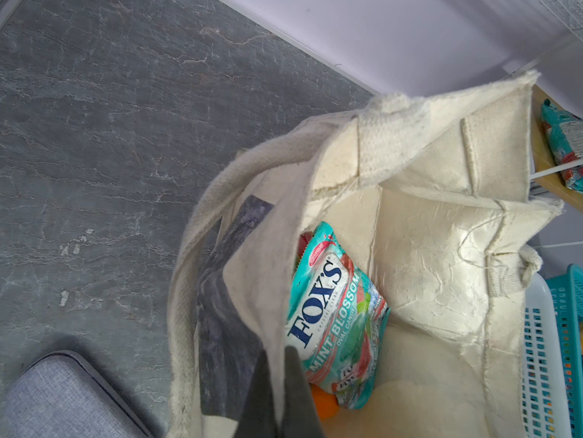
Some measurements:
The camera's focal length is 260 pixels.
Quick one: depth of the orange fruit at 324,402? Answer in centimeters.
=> The camera is 25.9 centimeters from the orange fruit at 324,402.
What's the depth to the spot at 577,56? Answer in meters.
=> Around 0.481 meters.
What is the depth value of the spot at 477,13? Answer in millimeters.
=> I'd say 444 millimeters.
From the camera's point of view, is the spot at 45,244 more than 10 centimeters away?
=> yep
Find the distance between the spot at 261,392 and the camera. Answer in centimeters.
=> Close to 6.8 centimeters.
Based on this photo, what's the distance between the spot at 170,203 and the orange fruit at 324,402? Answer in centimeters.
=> Around 27.2 centimeters.
